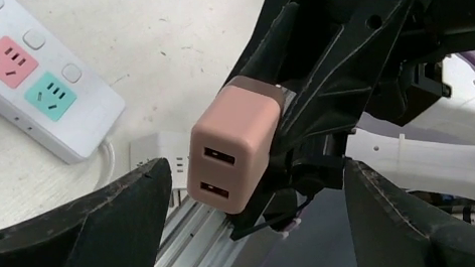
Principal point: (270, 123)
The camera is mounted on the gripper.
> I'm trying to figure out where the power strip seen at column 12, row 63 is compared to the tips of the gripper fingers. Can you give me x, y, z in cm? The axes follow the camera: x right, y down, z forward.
(-21.1, -6.7, 17.9)
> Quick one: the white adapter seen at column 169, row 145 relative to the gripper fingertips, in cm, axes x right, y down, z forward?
(-9.7, 0.6, 25.3)
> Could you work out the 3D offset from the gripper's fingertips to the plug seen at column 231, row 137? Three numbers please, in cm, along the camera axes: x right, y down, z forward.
(-0.9, -1.2, -0.6)
